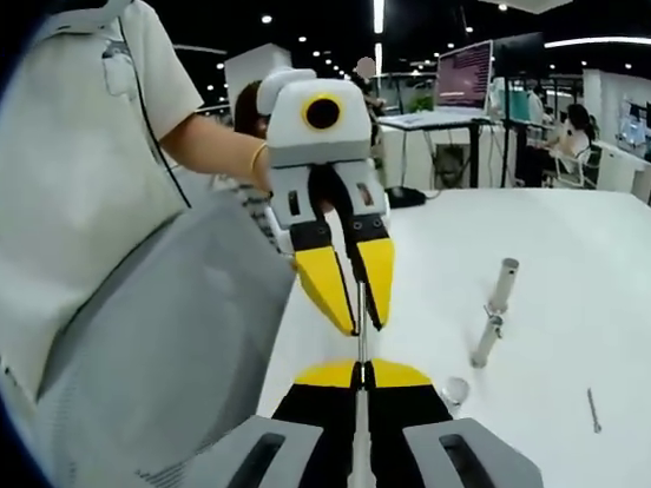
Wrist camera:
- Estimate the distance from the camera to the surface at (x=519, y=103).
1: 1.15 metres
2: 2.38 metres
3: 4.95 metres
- 1
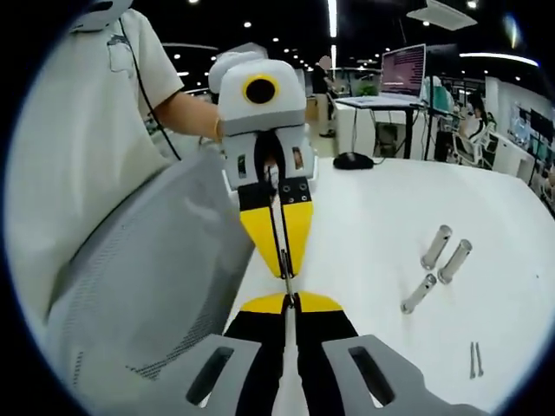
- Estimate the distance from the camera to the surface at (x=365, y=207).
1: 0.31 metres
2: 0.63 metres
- 1
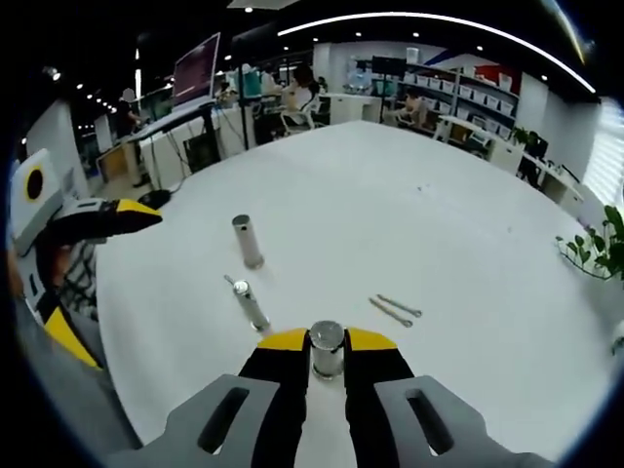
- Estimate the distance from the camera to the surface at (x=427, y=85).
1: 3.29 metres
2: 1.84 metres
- 1
